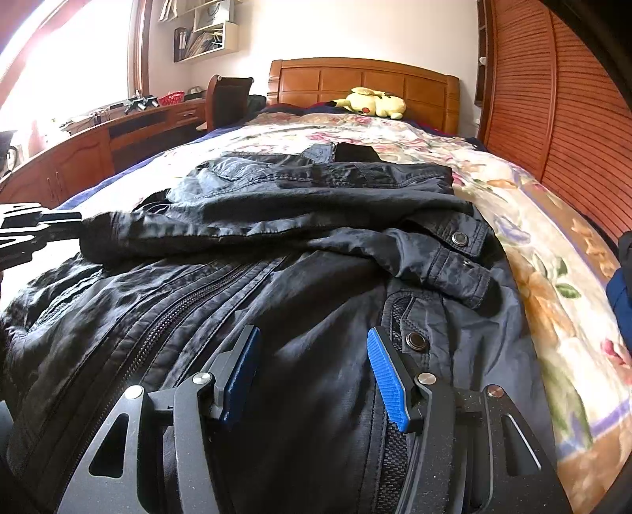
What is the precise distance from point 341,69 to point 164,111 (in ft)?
4.140

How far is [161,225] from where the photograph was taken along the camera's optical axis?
0.680 ft

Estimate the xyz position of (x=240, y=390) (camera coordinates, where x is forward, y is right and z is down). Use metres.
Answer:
(0.079, -0.028, 0.043)

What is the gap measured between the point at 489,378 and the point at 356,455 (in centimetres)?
9.6

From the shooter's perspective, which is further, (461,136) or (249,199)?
(461,136)

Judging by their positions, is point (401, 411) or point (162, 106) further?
point (162, 106)

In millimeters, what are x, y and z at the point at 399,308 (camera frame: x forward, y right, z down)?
(172, 58, 28)

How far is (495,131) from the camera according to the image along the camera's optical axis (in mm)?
1016

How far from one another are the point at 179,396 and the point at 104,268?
0.682ft

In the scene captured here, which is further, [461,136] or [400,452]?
[461,136]

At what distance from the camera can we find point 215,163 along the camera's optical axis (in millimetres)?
427

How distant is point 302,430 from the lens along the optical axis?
0.098 metres

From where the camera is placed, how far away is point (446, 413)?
5.8 centimetres

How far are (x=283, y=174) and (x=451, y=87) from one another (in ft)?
6.076

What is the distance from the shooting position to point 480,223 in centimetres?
21.0

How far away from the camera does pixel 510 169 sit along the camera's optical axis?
0.512 m

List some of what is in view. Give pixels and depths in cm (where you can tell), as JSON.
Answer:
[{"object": "desk", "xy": [99, 138]}, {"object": "yellow plush toy", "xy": [375, 103], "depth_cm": 131.7}, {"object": "wooden headboard", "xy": [363, 83], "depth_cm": 140.5}, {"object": "zipper", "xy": [174, 320], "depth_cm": 12.5}]

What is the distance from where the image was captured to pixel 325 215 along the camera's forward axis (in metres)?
0.233
